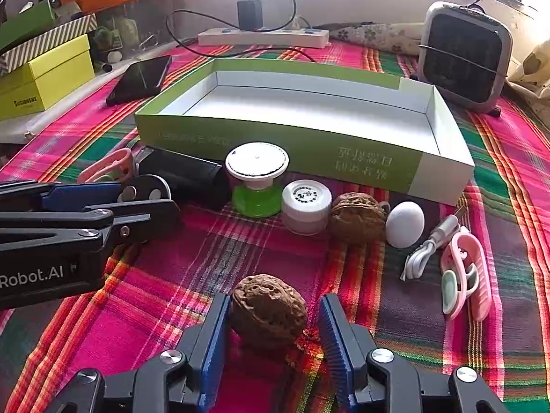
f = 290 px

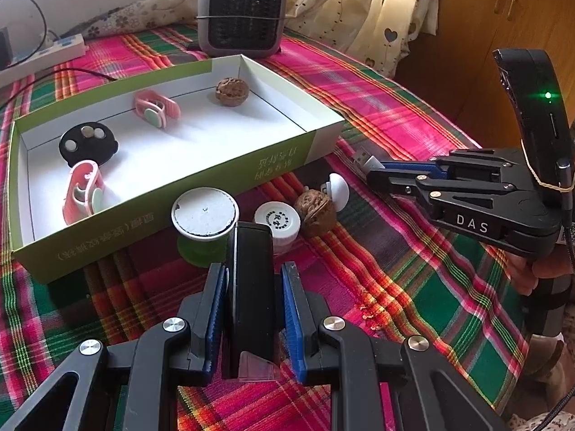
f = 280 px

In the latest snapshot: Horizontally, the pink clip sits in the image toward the left.
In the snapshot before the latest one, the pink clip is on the right.
